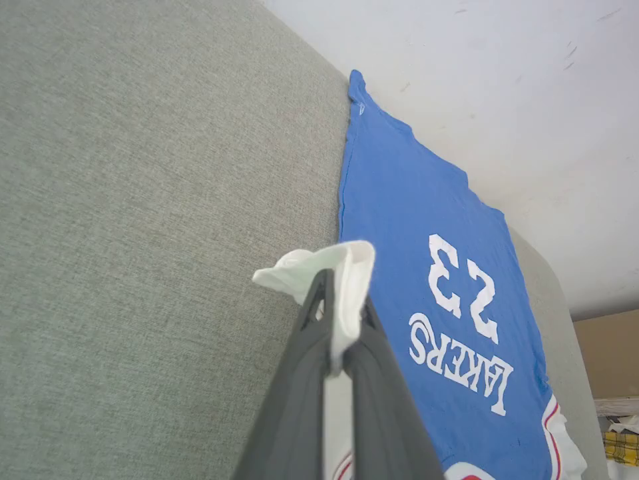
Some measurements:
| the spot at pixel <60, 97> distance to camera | 18.3 cm |
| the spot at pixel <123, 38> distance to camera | 21.9 cm |
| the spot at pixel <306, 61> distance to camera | 35.2 cm |
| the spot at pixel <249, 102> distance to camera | 26.4 cm |
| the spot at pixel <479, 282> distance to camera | 38.3 cm |
